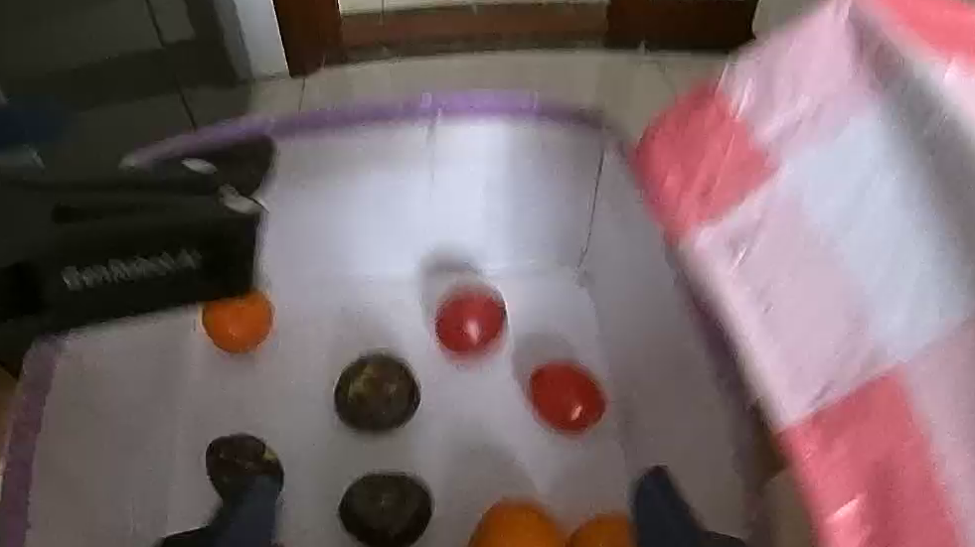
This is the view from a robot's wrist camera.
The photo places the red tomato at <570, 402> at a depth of 11.4 inches.
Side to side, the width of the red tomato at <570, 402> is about 1.2 inches.
